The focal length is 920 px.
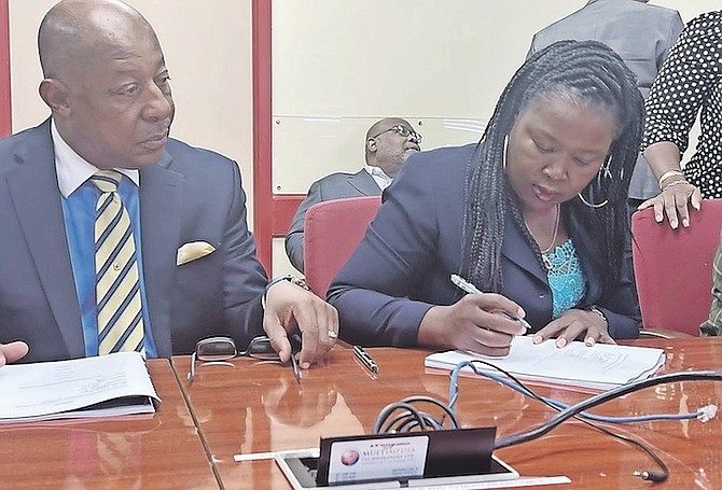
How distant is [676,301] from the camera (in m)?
1.92

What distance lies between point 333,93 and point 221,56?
0.44 meters

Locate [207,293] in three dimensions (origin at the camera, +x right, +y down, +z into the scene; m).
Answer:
(-0.26, 0.08, 1.58)

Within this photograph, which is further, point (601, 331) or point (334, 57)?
point (334, 57)

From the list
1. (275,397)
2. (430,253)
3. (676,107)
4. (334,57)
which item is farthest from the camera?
(334,57)

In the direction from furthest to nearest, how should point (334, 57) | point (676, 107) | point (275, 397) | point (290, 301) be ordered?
1. point (334, 57)
2. point (676, 107)
3. point (290, 301)
4. point (275, 397)

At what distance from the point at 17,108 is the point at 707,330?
1.99 meters

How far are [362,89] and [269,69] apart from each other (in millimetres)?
336

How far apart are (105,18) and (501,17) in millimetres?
2025

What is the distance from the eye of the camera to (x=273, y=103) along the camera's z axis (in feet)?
10.1

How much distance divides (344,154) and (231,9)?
2.05ft

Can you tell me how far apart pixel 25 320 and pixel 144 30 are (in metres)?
0.50

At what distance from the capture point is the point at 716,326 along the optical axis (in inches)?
67.2

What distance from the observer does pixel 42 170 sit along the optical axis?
1453 millimetres

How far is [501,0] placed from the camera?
3213mm

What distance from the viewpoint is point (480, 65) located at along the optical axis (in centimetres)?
322

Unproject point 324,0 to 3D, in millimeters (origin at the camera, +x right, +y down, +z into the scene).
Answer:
(-123, -834, 3133)

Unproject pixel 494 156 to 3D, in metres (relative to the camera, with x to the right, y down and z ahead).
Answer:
(0.24, -0.16, 1.68)

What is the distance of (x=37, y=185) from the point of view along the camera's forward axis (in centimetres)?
145

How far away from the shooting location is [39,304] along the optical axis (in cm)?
142

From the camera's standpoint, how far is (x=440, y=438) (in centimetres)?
80

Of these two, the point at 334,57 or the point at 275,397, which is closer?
the point at 275,397
